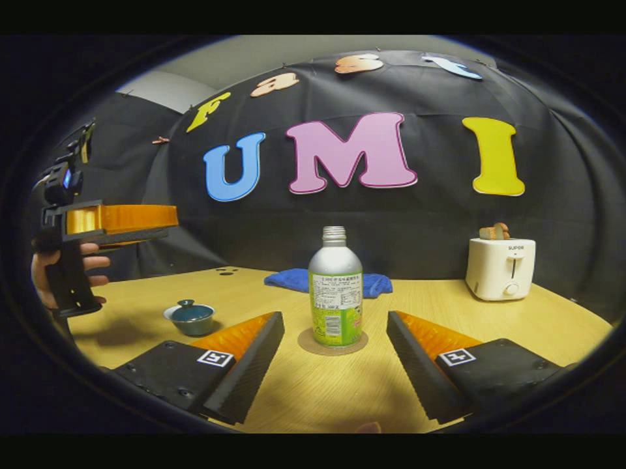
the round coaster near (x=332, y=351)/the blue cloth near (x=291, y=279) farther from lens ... The blue cloth.
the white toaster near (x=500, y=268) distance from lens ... 25.8 centimetres.
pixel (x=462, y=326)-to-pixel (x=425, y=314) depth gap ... 7.6 centimetres.
